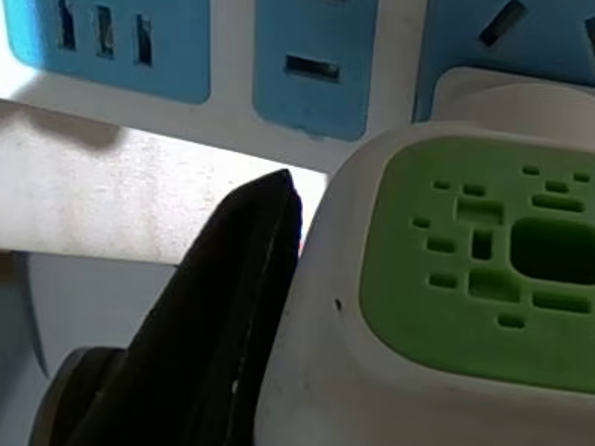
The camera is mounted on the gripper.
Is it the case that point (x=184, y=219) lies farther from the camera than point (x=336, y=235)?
yes
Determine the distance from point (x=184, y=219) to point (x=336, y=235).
roughly 14.3 cm
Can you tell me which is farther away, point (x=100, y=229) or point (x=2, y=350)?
point (x=2, y=350)
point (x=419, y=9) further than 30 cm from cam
no
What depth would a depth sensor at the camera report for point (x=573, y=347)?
roughly 7.6 cm
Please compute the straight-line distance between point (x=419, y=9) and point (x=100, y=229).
roughly 10.9 cm
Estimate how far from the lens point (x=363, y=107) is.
roughly 16.7 cm
